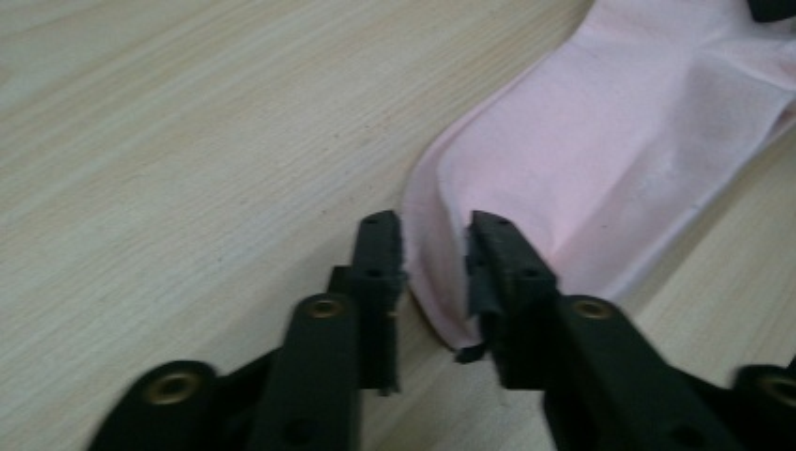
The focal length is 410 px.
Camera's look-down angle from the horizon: 68 degrees
